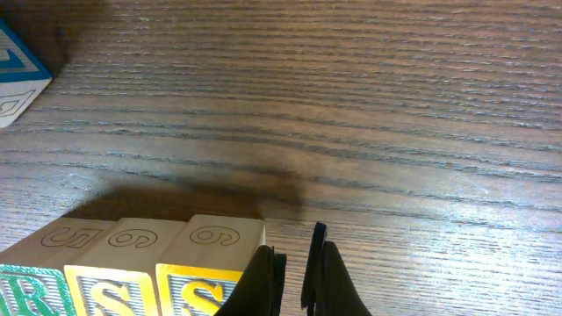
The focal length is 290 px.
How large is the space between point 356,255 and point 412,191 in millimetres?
34

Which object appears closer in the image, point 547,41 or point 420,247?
point 547,41

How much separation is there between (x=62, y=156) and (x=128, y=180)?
0.03 m

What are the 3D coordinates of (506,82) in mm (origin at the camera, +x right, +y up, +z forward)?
(71, 23, 89)

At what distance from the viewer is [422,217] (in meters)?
0.10

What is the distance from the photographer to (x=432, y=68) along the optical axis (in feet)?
0.29

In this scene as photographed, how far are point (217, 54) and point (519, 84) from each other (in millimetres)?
97

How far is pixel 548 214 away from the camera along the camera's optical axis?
0.10 m

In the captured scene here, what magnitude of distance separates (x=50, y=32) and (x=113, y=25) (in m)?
0.02

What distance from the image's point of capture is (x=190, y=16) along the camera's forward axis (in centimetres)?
9.2

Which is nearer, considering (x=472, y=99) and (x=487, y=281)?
(x=472, y=99)

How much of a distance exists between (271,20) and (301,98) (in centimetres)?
2.6

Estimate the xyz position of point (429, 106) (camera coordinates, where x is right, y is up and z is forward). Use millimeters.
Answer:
(50, 17, 93)

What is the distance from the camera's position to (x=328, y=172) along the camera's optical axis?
10.4 cm

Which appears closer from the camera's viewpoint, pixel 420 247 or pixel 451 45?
pixel 451 45

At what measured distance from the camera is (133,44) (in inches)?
3.83

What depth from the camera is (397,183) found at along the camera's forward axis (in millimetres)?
102

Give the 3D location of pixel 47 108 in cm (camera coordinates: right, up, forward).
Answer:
(-8.9, 1.9, 10.9)

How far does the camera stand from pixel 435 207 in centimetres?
10.4

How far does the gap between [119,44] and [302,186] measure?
0.08 meters

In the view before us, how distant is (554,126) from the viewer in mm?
91
